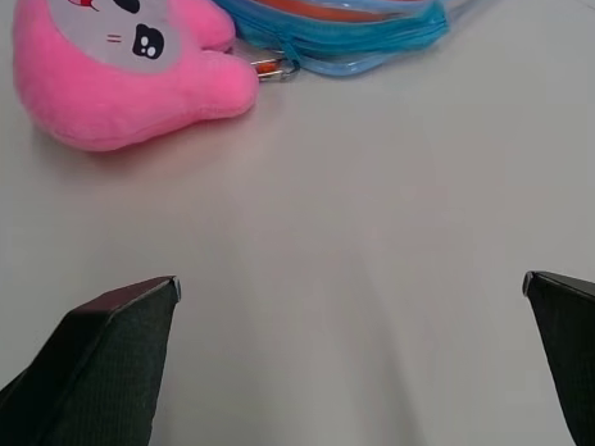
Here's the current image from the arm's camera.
Find the depth of the point at 364,403. -> 7.0 inches
What's the distance from my viewpoint to the point at 593,295? -> 3.0 inches
How far is it from the point at 351,303 over to the point at 386,337? -> 0.8 inches
Please report the distance between the lens and the point at 351,303. -> 7.9 inches
In terms of distance to the camera, which is greater: the point at 386,337 or the point at 568,330? -> the point at 386,337
So how far away from us is the point at 139,7 in this picture? -> 8.1 inches
Could you estimate how far the point at 369,427 is from the camera? -> 6.8 inches
From the point at 369,427, how far is the point at 139,7? -> 7.2 inches
